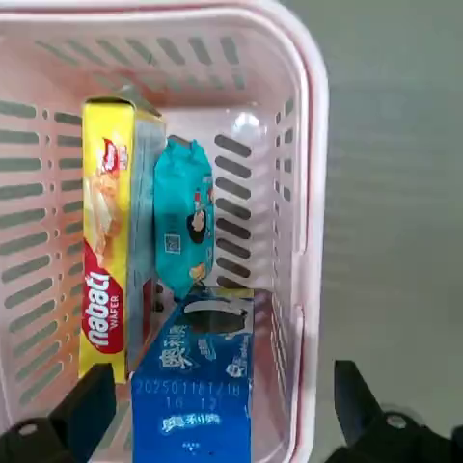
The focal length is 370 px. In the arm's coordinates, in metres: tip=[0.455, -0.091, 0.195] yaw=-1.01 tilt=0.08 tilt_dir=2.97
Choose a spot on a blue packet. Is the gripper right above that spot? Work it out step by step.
Blue packet: at (194, 386)
Spot straight below the gripper: (250, 257)
Offset right in the picture ≈ -0.018 m
Offset up in the picture ≈ -0.021 m
Picture right, in the arm's axes = (cos(yaw), sin(yaw)) = (cos(-1.01), sin(-1.01)) = (0.532, -0.847)
Picture up, in the arm's axes = (-sin(yaw), cos(yaw)) = (0.847, 0.532)
Move = offset right × picture right + offset up × picture up = -0.018 × (0.532, -0.847) + (-0.021) × (0.847, 0.532) = (-0.027, 0.004) m
New position = tip + move = (0.455, -0.091) + (-0.027, 0.004) = (0.428, -0.087) m
Length of the move = √((-0.027)² + 0.004²) = 0.027 m
Lined up (within 0.02 m)? 0.027 ≥ 0.02, so no
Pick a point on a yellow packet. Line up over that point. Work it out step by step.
Yellow packet: at (107, 260)
Spot straight below the gripper: (250, 257)
Offset right in the picture ≈ -0.090 m
Offset up in the picture ≈ 0.020 m
Picture right, in the arm's axes = (cos(yaw), sin(yaw)) = (cos(-1.01), sin(-1.01)) = (0.532, -0.847)
Picture up, in the arm's axes = (-sin(yaw), cos(yaw)) = (0.847, 0.532)
Move = offset right × picture right + offset up × picture up = -0.090 × (0.532, -0.847) + 0.020 × (0.847, 0.532) = (-0.031, 0.087) m
New position = tip + move = (0.455, -0.091) + (-0.031, 0.087) = (0.424, -0.004) m
Length of the move = √((-0.031)² + 0.087²) = 0.092 m
Lined up before the move (within 0.02 m)? 0.092 ≥ 0.02, so no
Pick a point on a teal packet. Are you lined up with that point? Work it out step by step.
Teal packet: at (184, 227)
Spot straight below the gripper: (250, 257)
Offset right in the picture ≈ -0.048 m
Offset up in the picture ≈ 0.036 m
Picture right, in the arm's axes = (cos(yaw), sin(yaw)) = (cos(-1.01), sin(-1.01)) = (0.532, -0.847)
Picture up, in the arm's axes = (-sin(yaw), cos(yaw)) = (0.847, 0.532)
Move = offset right × picture right + offset up × picture up = -0.048 × (0.532, -0.847) + 0.036 × (0.847, 0.532) = (0.005, 0.060) m
New position = tip + move = (0.455, -0.091) + (0.005, 0.060) = (0.460, -0.031) m
Length of the move = √(0.005² + 0.060²) = 0.060 m
Lined up (within 0.02 m)? 0.060 ≥ 0.02, so no
